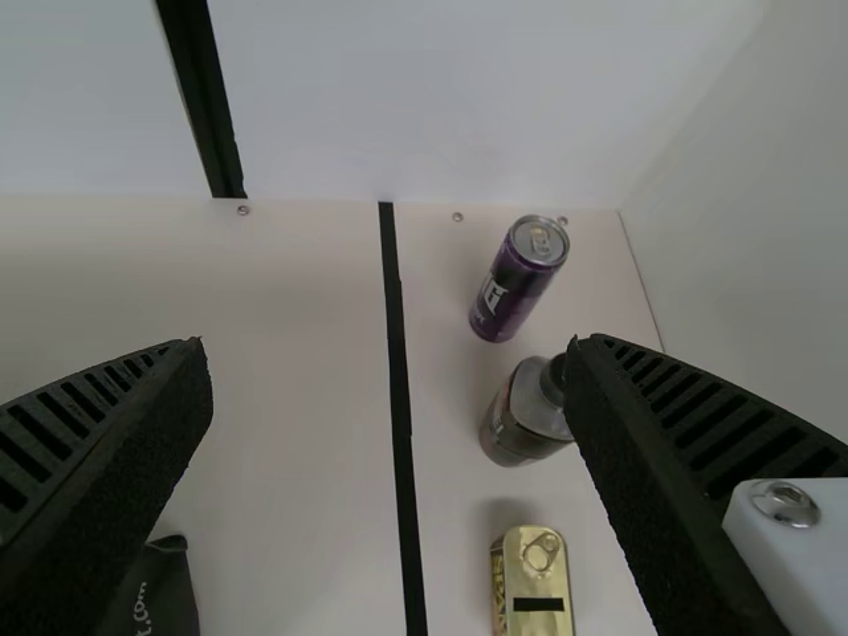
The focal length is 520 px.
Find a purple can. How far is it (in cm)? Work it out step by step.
Position in the image: (534, 248)
Opposite edges: (492, 266), (542, 291)
Apparent span = √((542 - 492)² + (291 - 266)²) = 56 px
Physical span ≈ 5.1 cm
Depth = focal length · physical span / apparent span = 520 · 5.1 / 56 = 47.4 cm
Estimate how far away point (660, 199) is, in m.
0.614
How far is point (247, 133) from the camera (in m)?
0.534
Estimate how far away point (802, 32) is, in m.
0.428
